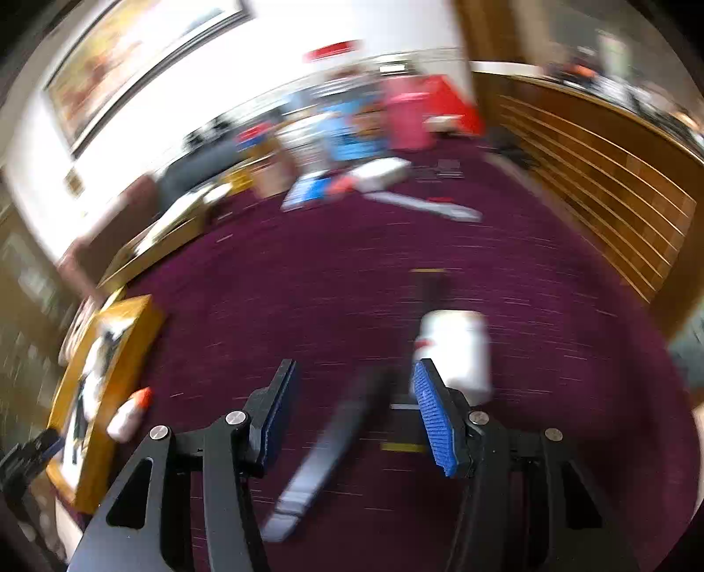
Query: Next, the distance between the spot at 271,300 and the small white bottle at 458,348.
Options: 19.5 centimeters | 29.8 centimeters | 12.8 centimeters
Result: 19.5 centimeters
Query: Could you estimate how far the small white bottle at 458,348 is from the camera?
Options: 25.2 centimeters | 15.0 centimeters
Result: 15.0 centimeters
Query: Which is closer: the spot at 544,433, the spot at 339,401?
Options: the spot at 544,433 | the spot at 339,401
Result: the spot at 544,433
Query: Depth of the spot at 492,158 from the viewer?
Options: 16.0 centimeters | 31.6 centimeters
Result: 31.6 centimeters
